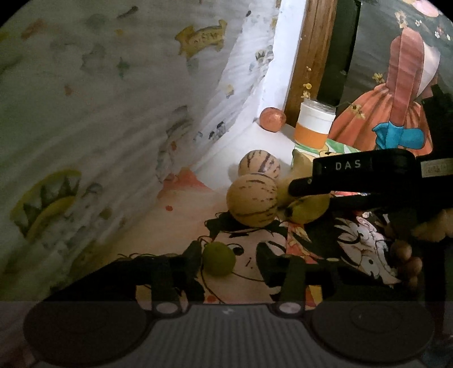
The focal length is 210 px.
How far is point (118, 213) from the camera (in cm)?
11.7
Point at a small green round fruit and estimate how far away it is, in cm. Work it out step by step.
Position in the image: (219, 258)
Edge pixels: (218, 241), (218, 276)
Apparent size = 276 - 241 = 35 px
Real size ≈ 2.7 cm
Depth = focal length * real size / apparent size = 210 * 2.7 / 35 = 16.2 cm
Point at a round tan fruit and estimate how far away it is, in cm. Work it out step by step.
Position in the image: (252, 194)
Edge pixels: (251, 173), (252, 227)
Apparent size = sqrt((252 - 251)^2 + (227 - 173)^2) = 54 px
Real size ≈ 4.9 cm
Depth = focal length * real size / apparent size = 210 * 4.9 / 54 = 19.1 cm
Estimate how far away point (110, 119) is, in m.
0.081
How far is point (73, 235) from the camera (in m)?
0.079
